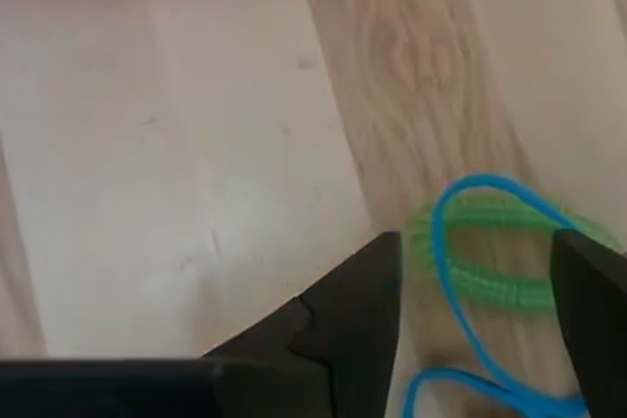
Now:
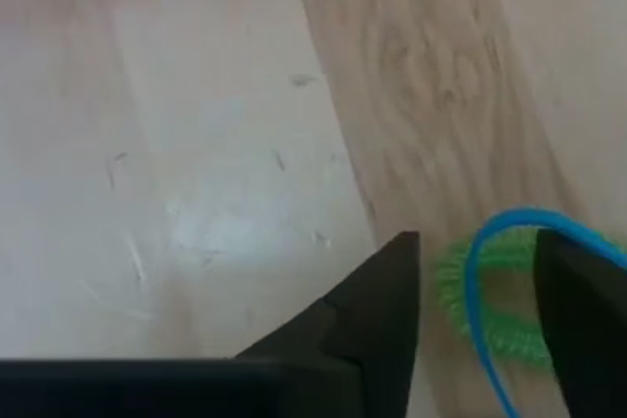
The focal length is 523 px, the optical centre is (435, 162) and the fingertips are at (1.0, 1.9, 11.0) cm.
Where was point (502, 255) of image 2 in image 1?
[468, 214]
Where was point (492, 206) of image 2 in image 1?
[461, 171]
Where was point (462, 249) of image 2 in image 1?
[433, 207]
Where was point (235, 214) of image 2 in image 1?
[249, 172]
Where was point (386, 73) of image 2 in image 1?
[376, 60]
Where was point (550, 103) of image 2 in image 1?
[511, 90]
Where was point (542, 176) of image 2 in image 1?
[503, 147]
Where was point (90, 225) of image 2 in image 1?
[126, 181]
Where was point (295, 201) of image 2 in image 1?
[297, 162]
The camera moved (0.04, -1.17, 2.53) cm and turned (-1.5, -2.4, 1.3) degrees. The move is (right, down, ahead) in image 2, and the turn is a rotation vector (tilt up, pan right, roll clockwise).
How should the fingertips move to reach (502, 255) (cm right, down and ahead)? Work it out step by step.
Same point in image 1: (468, 214)
Lens distortion: small
Corrected for the turn = (468, 214) rotated by (1.5, 2.4, -1.3) degrees = (491, 199)
Shift in y = 199 - 255 = -56 px
Pixels from centre = 199 - 162 = 37 px
Depth = (focal length · move down - pixels from centre · move ahead) / shift = (523 · (-1.17) - 37 · 2.53) / (-56) = (-611.91 - 93.61) / (-56) = -705.52 / (-56) = 12.6 cm
Right of the camera = (x - centre x) · depth / focal length = (502 - 435) · 12.6 / 523 = 1.6 cm
Down from the camera = (y - centre y) · depth / focal length = (255 - 162) · 12.6 / 523 = 2.2 cm
Offset = (right, down, depth) - fingertips = (1.6, 2.2, 12.6) - (1.0, 1.9, 11.0) = (0.6, 0.3, 1.6) cm
Is that point where the fingertips would close? maybe
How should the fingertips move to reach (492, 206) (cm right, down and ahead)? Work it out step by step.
Same point in image 1: (461, 171)
Lens distortion: small
Corrected for the turn = (461, 171) rotated by (1.5, 2.4, -1.3) degrees = (483, 156)
Shift in y = 156 - 206 = -50 px
Pixels from centre = 156 - 162 = -6 px
Depth = (focal length · move down - pixels from centre · move ahead) / shift = (523 · (-1.17) - (-6) · 2.53) / (-50) = (-611.91 - (-15.18)) / (-50) = -596.73 / (-50) = 11.9 cm
Right of the camera = (x - centre x) · depth / focal length = (492 - 435) · 11.9 / 523 = 1.3 cm
Down from the camera = (y - centre y) · depth / focal length = (206 - 162) · 11.9 / 523 = 1.0 cm
Offset = (right, down, depth) - fingertips = (1.3, 1.0, 11.9) - (1.0, 1.9, 11.0) = (0.3, -0.9, 0.9) cm
Is that point where the fingertips would close? maybe
